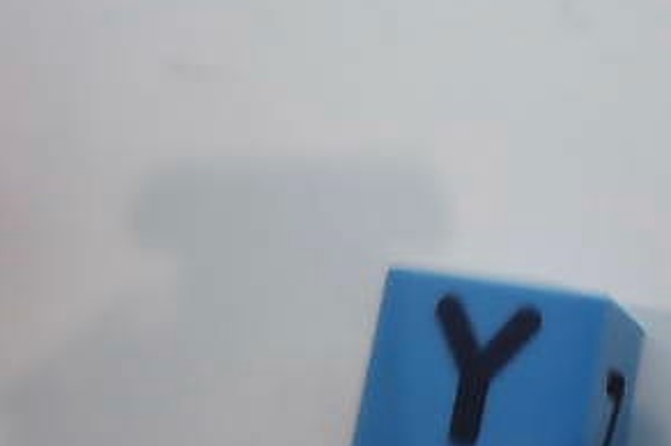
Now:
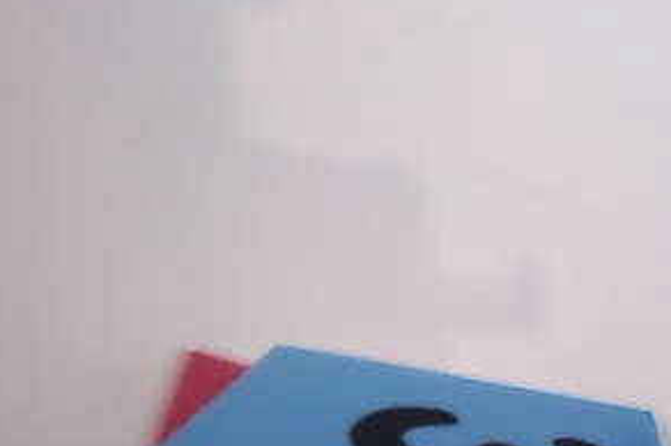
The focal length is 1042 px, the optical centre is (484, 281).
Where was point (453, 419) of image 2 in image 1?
moved
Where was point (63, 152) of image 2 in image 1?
out of view
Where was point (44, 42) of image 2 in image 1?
out of view
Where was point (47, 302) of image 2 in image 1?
out of view
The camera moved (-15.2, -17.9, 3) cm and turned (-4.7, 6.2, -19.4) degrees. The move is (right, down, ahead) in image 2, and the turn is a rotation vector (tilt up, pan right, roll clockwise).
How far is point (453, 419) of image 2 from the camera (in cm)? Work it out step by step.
Same point in image 1: it moved, so can't triangulate
Estimated depth ≈ 12.2 cm
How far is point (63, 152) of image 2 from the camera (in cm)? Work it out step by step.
Same point in image 1: out of view, so can't triangulate
Estimated depth ≈ 30.8 cm
